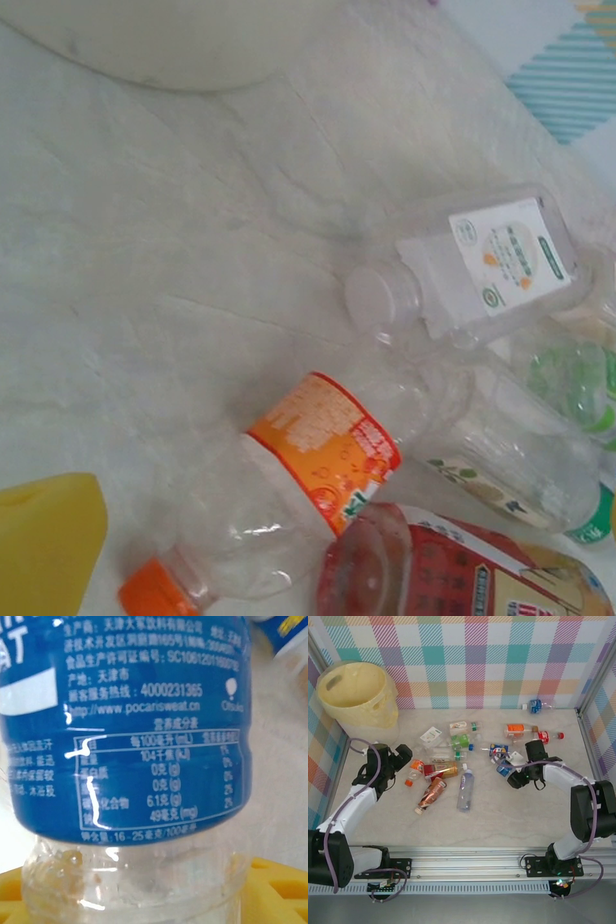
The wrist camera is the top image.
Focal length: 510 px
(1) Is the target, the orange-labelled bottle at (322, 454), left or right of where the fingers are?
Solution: left
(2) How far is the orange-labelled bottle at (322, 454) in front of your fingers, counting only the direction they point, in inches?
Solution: 3 in
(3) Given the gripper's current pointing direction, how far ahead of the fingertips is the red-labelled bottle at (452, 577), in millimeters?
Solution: 65 mm
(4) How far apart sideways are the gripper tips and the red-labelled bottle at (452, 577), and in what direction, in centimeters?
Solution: right 4 cm
